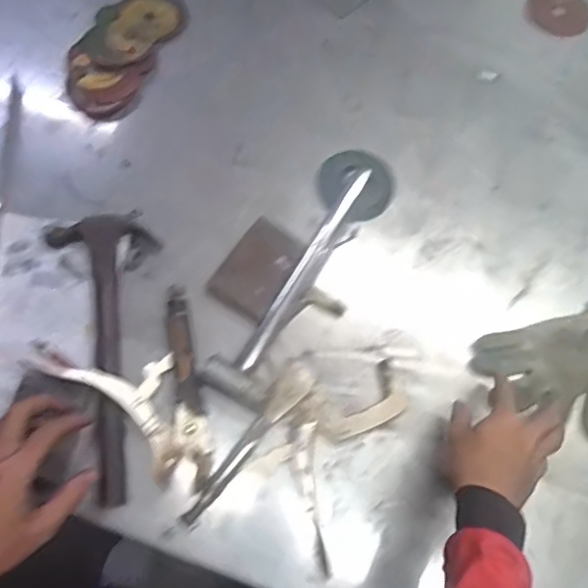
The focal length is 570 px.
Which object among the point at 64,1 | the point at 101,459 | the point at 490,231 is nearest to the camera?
the point at 101,459

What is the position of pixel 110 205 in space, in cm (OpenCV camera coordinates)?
(-22.3, -10.8, 68.6)

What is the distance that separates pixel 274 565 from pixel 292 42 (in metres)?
0.653

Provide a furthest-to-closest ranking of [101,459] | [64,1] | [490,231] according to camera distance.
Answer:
[64,1]
[490,231]
[101,459]

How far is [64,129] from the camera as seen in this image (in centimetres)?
71.4

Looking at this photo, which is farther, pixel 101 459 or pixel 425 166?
pixel 425 166

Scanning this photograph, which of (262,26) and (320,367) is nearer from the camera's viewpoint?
(320,367)

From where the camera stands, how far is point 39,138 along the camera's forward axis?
0.705m

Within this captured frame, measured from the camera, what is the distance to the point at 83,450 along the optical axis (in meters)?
0.599

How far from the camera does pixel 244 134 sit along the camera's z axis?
0.728 metres

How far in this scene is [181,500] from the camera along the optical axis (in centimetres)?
58.0

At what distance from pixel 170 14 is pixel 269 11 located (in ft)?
0.460

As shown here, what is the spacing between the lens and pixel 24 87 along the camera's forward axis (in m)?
0.732

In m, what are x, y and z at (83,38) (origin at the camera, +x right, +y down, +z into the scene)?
(-0.281, -0.342, 0.746)

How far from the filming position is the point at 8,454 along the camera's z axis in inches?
18.38

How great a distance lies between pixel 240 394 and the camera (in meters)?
0.598

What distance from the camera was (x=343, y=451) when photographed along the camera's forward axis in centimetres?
60.6

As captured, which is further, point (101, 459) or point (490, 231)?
point (490, 231)

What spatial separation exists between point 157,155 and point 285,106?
18.0 cm

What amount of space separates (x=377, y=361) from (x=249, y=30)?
1.627 feet

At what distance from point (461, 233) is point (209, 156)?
1.089 ft

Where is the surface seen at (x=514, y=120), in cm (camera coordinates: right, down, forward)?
(30.3, -23.8, 76.0)

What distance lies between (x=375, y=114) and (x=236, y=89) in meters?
0.189
